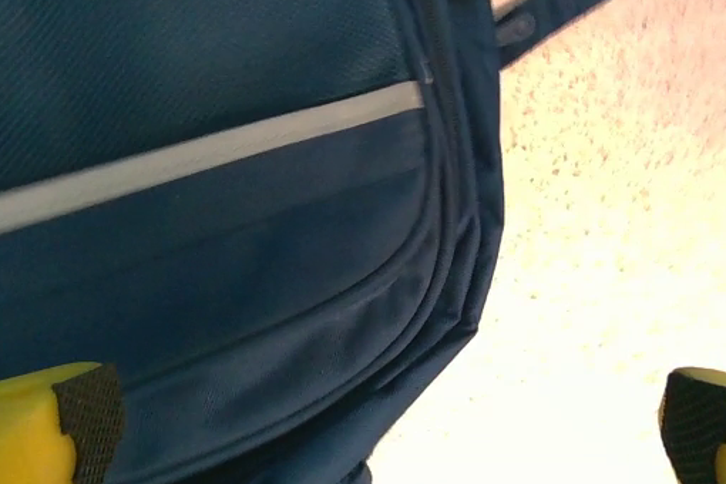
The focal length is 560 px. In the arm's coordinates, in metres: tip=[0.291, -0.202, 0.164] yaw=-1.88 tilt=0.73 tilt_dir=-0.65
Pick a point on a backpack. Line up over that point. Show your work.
Backpack: at (181, 64)
Spot straight below the gripper: (309, 354)
Gap right in the picture ≈ -0.044 m
Gap up in the picture ≈ 0.089 m
Picture right, in the arm's axes = (cos(yaw), sin(yaw)) = (cos(-1.88), sin(-1.88)) = (-0.304, -0.953)
Picture up, in the arm's axes = (-sin(yaw), cos(yaw)) = (0.953, -0.304)
Move = gap right * picture right + gap up * picture up = -0.044 * (-0.304, -0.953) + 0.089 * (0.953, -0.304) = (0.098, 0.015) m
Goal = tip + move = (0.291, -0.202) + (0.098, 0.015) = (0.389, -0.187) m
Distance to move = sqrt(0.098^2 + 0.015^2) = 0.099 m
Already lined up (within 0.02 m)? 0.099 >= 0.02, so no
